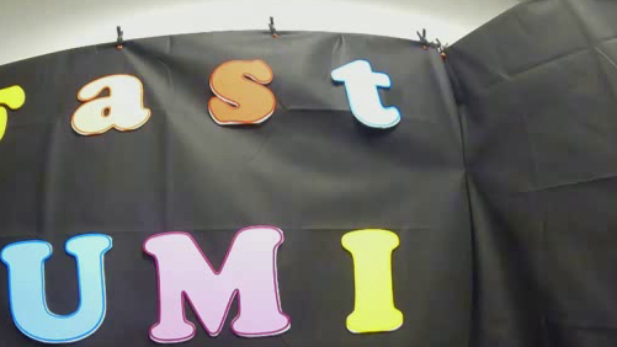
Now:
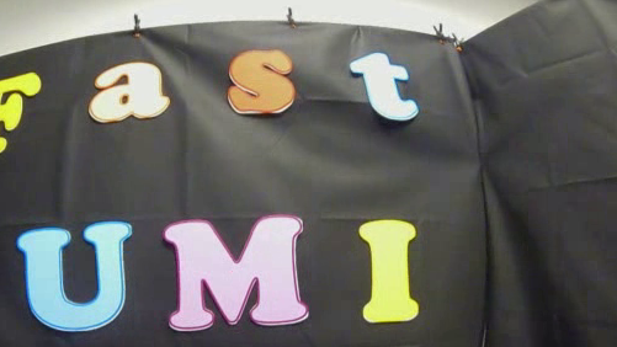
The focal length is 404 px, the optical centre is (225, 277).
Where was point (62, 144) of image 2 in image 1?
[45, 157]
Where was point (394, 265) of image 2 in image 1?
[378, 274]
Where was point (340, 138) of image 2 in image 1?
[321, 147]
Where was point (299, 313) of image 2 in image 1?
[281, 324]
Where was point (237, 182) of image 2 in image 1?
[217, 193]
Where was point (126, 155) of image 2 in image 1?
[107, 167]
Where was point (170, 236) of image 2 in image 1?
[150, 248]
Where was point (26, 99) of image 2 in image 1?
[10, 112]
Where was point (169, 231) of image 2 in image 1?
[149, 243]
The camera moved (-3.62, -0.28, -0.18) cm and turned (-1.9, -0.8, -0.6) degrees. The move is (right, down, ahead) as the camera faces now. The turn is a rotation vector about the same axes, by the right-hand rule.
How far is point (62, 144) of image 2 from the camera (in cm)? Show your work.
Same point in image 1: (45, 157)
Lens distortion: too large to triangulate
Estimated depth ≈ 103.8 cm
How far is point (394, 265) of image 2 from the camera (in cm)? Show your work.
Same point in image 1: (378, 274)
Lens distortion: too large to triangulate
Estimated depth ≈ 101.0 cm
